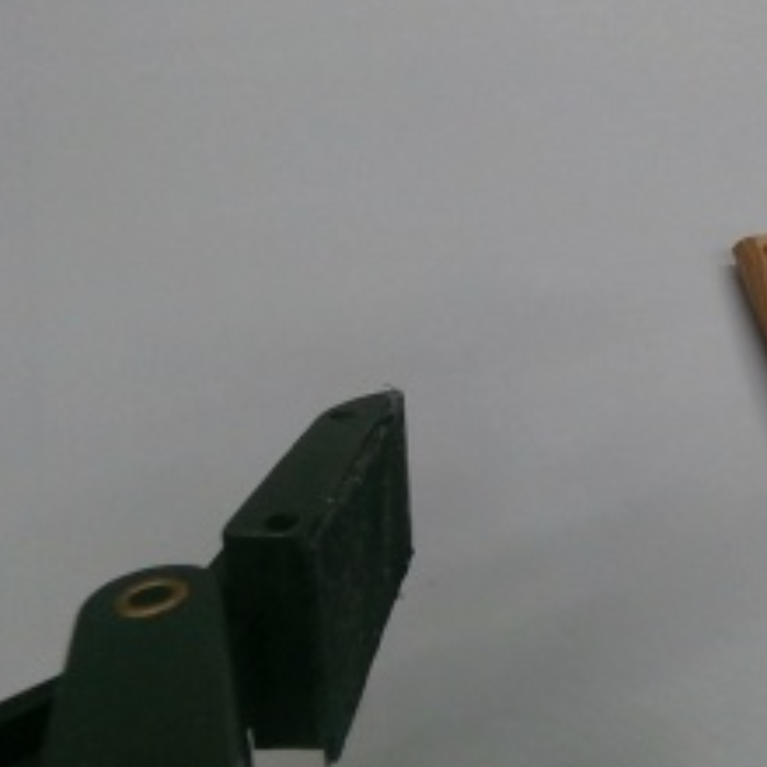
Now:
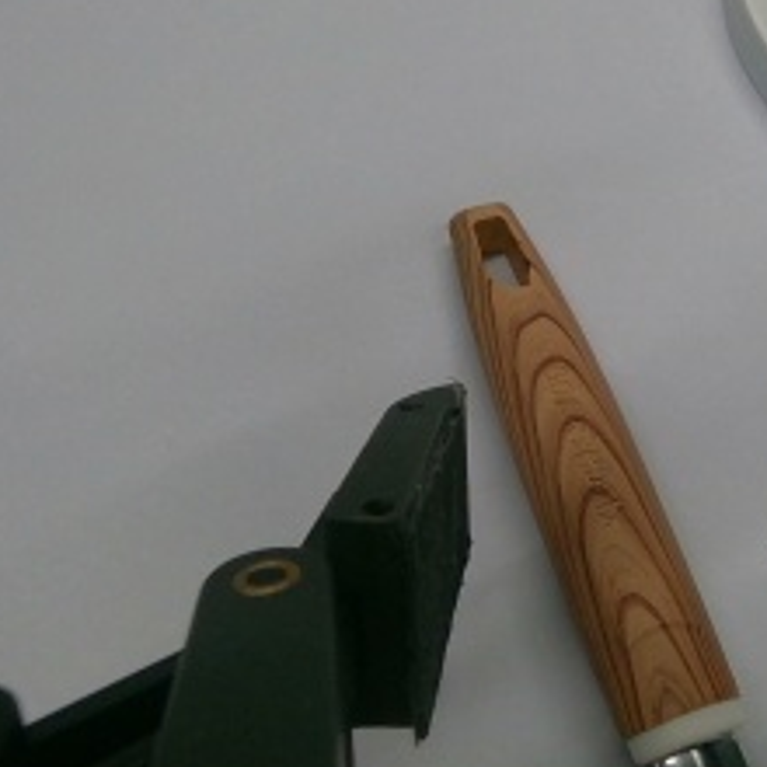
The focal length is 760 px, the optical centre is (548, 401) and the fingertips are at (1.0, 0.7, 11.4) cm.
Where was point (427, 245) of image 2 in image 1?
[709, 265]
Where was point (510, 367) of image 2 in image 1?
out of view
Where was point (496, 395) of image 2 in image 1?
out of view
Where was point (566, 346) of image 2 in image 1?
out of view
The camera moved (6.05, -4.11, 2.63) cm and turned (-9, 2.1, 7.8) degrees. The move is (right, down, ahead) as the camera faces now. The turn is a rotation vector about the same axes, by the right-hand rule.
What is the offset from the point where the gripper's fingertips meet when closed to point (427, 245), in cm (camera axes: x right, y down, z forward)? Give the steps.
Same point in image 1: (709, 265)
Lens distortion: small
Without the rotation = (709, 265) rotated by (9, -2.1, -7.8) degrees = (658, 119)
Disparity in x = 658 - 427 = 231 px
Pixels from centre = 658 - 548 = 110 px
Depth = (focal length * move right - pixels from centre * move ahead) / disparity = (760 * 6.05 - 110 * 2.63) / 231 = (4598 - 289.3) / 231 = 4308.7 / 231 = 18.7 cm
Right of the camera = (x - centre x) * depth / focal length = (427 - 548) * 18.7 / 760 = -3.0 cm
Down from the camera = (y - centre y) * depth / focal length = (245 - 401) * 18.7 / 760 = -3.8 cm
Offset = (right, down, depth) - fingertips = (-3.0, -3.8, 18.7) - (1.0, 0.7, 11.4) = (-4.0, -4.5, 7.3) cm
Between the fingers? no
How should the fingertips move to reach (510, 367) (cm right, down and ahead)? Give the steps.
Same point in image 1: out of view, so can't triangulate
Depth by eye: about 15.4 cm
Right of the camera = (x - centre x) * depth / focal length = (510 - 548) * 15.4 / 760 = -0.8 cm
Down from the camera = (y - centre y) * depth / focal length = (367 - 401) * 15.4 / 760 = -0.7 cm
Offset = (right, down, depth) - fingertips = (-0.8, -0.7, 15.4) - (1.0, 0.7, 11.4) = (-1.8, -1.4, 4.0) cm
Between the fingers? no
